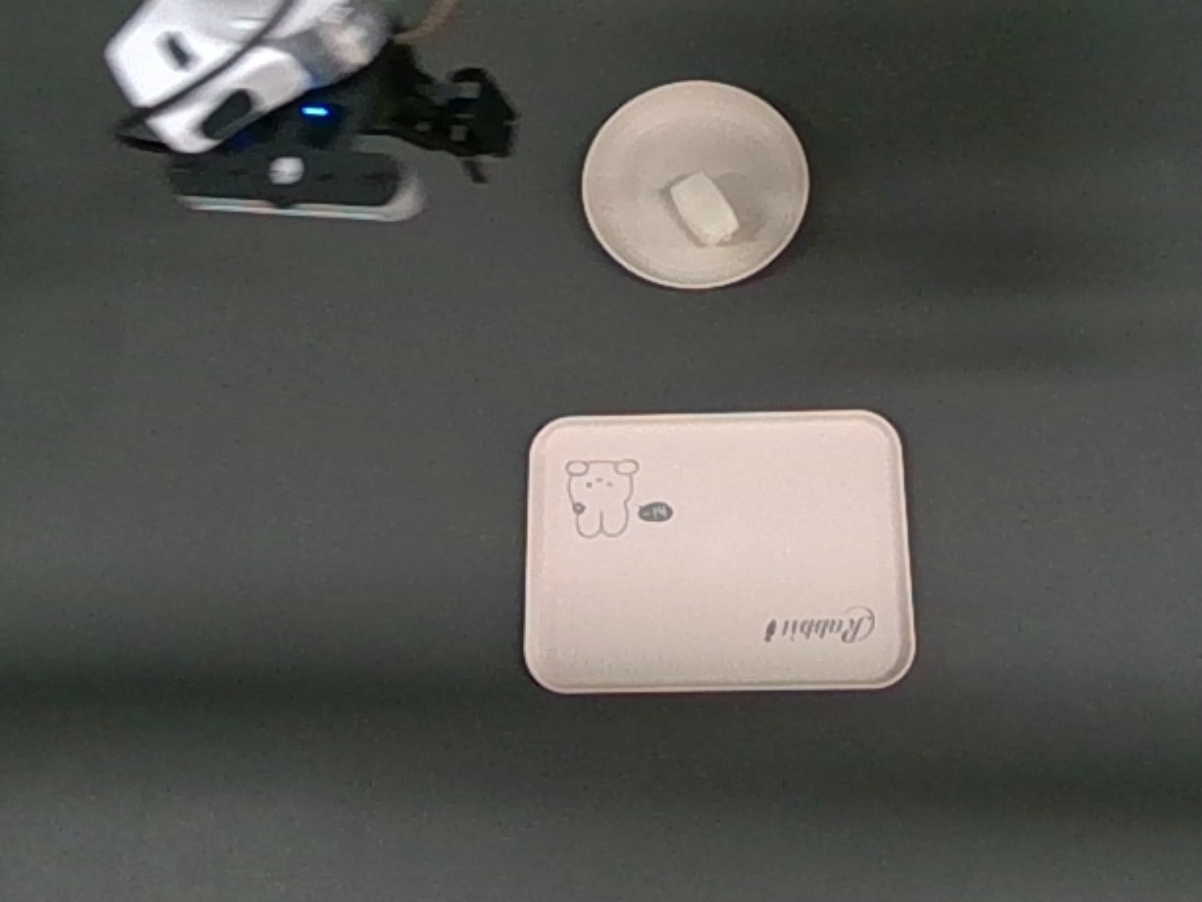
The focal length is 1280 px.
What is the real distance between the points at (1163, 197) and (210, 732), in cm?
90.5
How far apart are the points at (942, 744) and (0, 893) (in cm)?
71.9
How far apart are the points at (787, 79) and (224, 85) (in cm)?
68.3
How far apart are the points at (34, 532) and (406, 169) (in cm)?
43.4
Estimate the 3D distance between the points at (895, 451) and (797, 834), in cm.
30.0
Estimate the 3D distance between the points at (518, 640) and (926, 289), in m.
0.447
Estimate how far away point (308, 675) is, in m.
1.008
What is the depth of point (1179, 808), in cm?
94.8
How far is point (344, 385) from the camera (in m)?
1.090
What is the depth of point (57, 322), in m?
1.123
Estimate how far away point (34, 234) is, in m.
1.150
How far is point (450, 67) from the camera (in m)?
1.194
